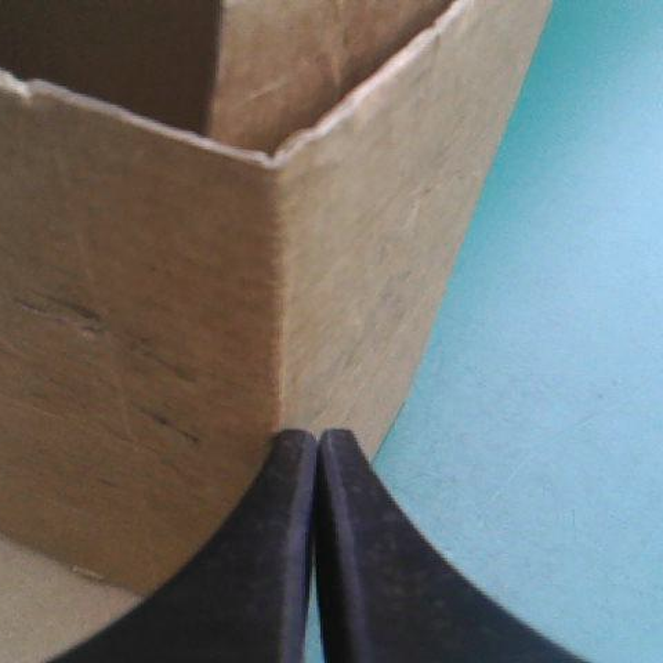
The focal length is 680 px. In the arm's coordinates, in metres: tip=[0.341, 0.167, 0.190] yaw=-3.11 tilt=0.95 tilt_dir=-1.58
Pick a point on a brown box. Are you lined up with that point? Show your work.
Brown box: pixel (113, 296)
Going straight down, the gripper lands at: (286, 604)
Offset right in the picture ≈ -0.034 m
Offset up in the picture ≈ 0.019 m
Picture right, in the arm's axes = (cos(yaw), sin(yaw)) = (cos(-3.11), sin(-3.11)) = (-1.000, -0.032)
Picture up, in the arm's axes = (-sin(yaw), cos(yaw)) = (0.032, -1.000)
Move = offset right × picture right + offset up × picture up = -0.034 × (-1.000, -0.032) + 0.019 × (0.032, -1.000) = (0.035, -0.018) m
Target = tip + move = (0.341, 0.167) + (0.035, -0.018) = (0.376, 0.149) m
Length of the move = √(0.035² + (-0.018)²) = 0.039 m
Lined up (within 0.02 m)? 0.039 ≥ 0.02, so no
